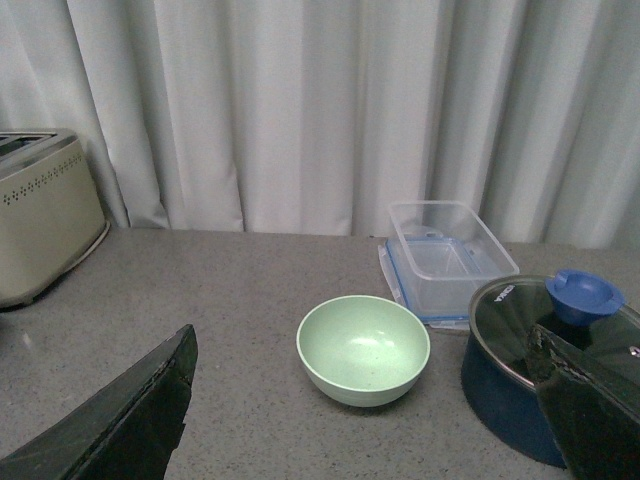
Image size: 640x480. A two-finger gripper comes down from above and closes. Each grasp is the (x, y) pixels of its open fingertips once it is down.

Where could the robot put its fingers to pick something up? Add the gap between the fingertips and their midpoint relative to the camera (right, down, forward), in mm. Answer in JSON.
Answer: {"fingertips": [[290, 356], [365, 361]], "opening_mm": 82, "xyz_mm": [7, 122, 427]}

